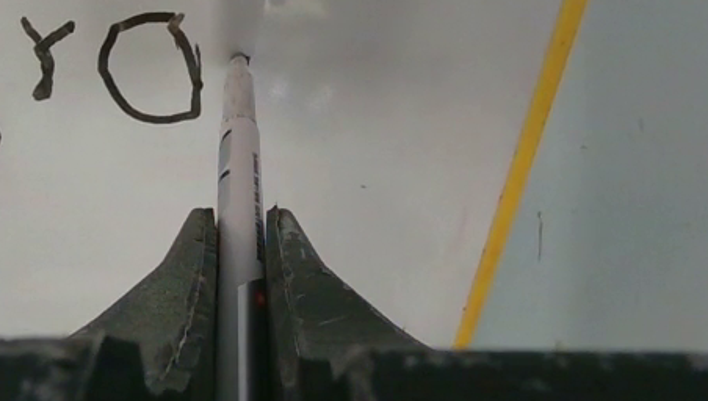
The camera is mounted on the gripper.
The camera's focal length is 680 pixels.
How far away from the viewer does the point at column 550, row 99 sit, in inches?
8.1
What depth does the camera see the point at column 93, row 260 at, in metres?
0.234
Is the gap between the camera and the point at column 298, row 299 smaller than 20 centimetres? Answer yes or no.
Yes.
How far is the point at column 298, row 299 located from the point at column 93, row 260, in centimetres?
16.5
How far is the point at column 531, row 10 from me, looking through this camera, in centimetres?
18.5
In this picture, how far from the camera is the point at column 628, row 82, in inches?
15.2
